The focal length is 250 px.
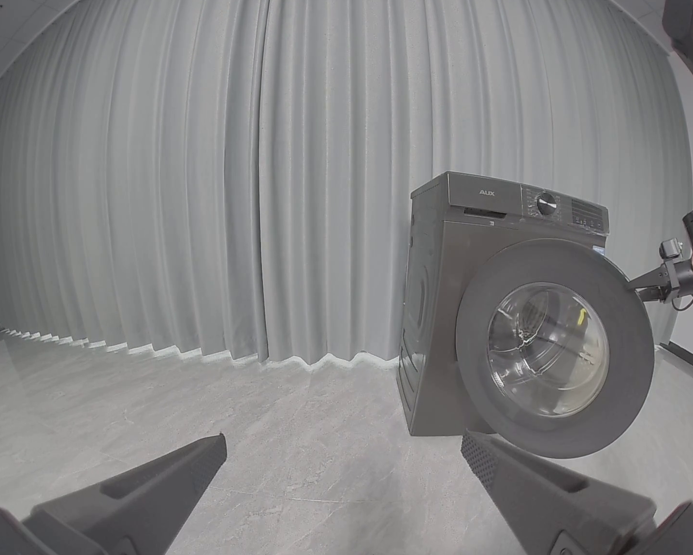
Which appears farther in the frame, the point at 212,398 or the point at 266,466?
the point at 212,398

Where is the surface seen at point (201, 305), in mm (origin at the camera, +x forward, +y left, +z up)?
(1176, 748, -129)

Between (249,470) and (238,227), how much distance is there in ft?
3.247

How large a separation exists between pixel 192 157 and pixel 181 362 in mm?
1074

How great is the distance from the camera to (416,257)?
890mm

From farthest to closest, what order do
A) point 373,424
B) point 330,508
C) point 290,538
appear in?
point 373,424 → point 330,508 → point 290,538

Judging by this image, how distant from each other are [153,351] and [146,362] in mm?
135

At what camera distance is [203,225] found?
1112 mm

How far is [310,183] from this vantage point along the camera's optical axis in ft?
3.530

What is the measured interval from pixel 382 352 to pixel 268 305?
0.615 meters

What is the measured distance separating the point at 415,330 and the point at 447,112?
0.989 meters

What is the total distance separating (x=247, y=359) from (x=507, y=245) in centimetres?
127.1

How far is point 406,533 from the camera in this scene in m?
0.420

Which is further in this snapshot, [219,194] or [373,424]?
[219,194]

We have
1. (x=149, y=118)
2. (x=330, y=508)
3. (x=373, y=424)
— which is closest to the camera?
(x=330, y=508)

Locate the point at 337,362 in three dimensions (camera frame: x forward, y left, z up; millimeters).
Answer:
(1267, 49, -443)

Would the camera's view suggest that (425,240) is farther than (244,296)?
No

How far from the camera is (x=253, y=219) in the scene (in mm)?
1075

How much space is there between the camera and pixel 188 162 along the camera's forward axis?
1.036 metres

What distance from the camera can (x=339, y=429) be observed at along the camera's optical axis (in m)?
0.808

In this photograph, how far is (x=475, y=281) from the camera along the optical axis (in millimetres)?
625

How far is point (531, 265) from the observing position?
0.623m

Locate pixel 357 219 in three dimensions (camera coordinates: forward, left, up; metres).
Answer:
(1.136, -0.049, 0.261)
